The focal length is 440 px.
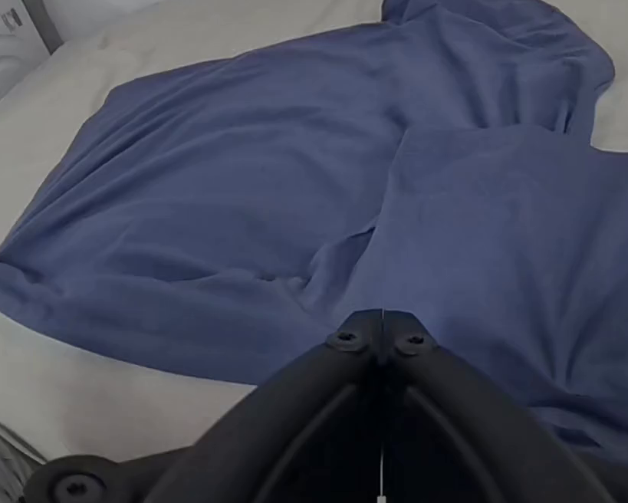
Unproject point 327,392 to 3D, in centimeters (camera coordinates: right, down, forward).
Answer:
(0.2, 2.8, 8.5)

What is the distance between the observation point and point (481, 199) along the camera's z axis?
22.1cm

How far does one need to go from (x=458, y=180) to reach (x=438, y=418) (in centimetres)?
18.5

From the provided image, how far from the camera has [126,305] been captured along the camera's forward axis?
0.281 m

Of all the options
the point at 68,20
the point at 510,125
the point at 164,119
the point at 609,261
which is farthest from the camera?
the point at 68,20

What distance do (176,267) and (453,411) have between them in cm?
25.1

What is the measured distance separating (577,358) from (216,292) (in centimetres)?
19.6

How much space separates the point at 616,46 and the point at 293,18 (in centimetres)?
46.5

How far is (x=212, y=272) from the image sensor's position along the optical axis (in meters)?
0.283

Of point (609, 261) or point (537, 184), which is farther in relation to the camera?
point (537, 184)

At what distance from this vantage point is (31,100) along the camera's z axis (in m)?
0.868

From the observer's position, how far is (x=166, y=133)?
0.441 metres

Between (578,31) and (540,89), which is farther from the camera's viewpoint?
(578,31)

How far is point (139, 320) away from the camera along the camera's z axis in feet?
0.893

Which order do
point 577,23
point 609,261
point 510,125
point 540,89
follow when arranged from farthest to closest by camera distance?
point 577,23, point 540,89, point 510,125, point 609,261

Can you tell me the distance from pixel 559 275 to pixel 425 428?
140 mm

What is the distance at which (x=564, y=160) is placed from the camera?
21.7cm

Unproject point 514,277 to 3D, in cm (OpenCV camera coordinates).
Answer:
(9.1, 1.6, 18.8)

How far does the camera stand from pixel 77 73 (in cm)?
85.2

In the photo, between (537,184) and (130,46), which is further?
(130,46)

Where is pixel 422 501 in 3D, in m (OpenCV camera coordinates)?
(0.020, 0.056, 0.086)

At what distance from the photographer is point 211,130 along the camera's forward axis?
0.405 m
